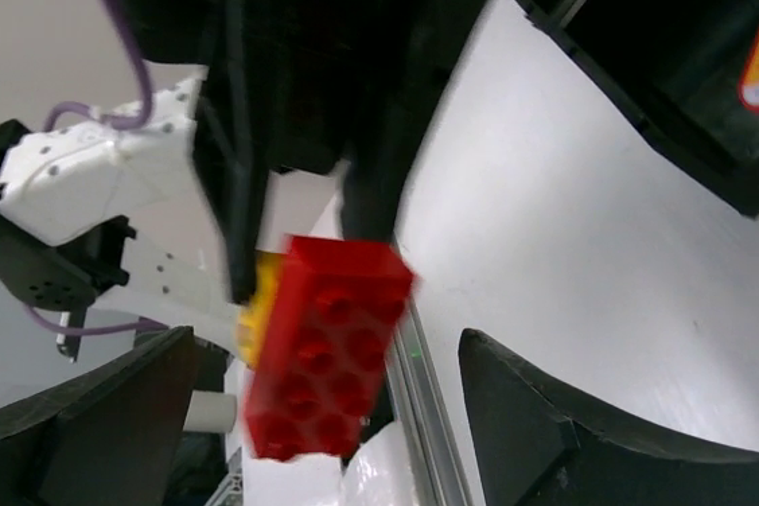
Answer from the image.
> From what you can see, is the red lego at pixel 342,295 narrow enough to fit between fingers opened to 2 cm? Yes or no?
No
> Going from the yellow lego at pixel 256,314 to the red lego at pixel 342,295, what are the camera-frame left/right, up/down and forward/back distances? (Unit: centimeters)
2.6 cm right / 0.7 cm up / 3.1 cm back
